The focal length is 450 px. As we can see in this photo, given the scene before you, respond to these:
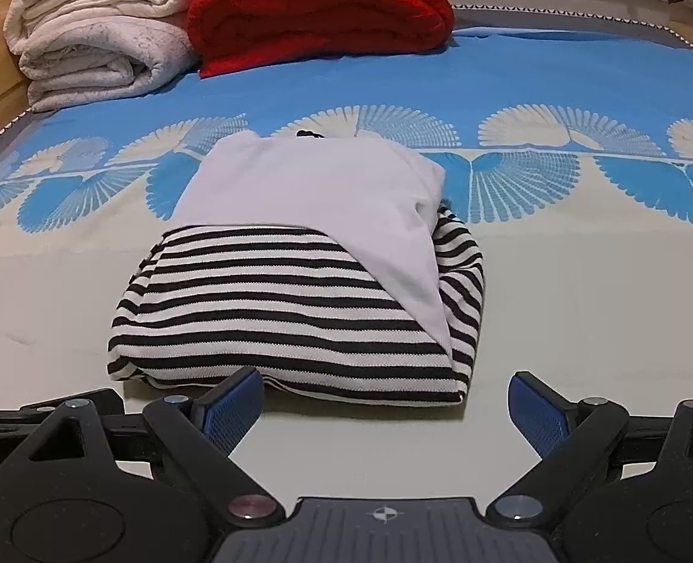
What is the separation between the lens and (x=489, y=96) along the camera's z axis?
653 mm

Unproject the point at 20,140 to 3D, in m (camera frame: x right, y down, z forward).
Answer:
(-0.824, -0.339, 0.865)

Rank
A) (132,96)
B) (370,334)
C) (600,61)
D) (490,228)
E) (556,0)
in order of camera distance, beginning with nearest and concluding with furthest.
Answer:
1. (370,334)
2. (490,228)
3. (600,61)
4. (132,96)
5. (556,0)

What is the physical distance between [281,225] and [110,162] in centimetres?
50.0

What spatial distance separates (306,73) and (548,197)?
579 mm

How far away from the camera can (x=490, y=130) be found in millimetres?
570

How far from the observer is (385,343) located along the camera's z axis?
27.8 centimetres

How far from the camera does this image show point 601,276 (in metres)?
0.353

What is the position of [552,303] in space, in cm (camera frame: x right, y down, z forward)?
(16.8, 1.9, 34.1)

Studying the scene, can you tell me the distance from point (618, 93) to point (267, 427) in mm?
764

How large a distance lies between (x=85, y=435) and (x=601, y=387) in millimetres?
313

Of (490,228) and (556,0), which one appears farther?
(556,0)

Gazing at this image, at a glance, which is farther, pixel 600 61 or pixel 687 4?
pixel 687 4

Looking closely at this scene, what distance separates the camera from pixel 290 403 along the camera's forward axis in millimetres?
305

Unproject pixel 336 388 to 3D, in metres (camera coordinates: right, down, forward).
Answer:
(-0.007, 0.067, 0.276)

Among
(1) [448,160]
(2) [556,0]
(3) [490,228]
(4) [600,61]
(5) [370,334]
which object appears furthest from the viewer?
(2) [556,0]

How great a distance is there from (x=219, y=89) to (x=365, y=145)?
56.8 cm

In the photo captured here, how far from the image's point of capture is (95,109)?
897mm

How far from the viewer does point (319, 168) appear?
0.382m

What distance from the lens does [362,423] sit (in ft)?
0.950

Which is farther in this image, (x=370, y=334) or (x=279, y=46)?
(x=279, y=46)

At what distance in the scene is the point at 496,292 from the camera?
1.182ft

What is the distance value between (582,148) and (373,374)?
440 millimetres
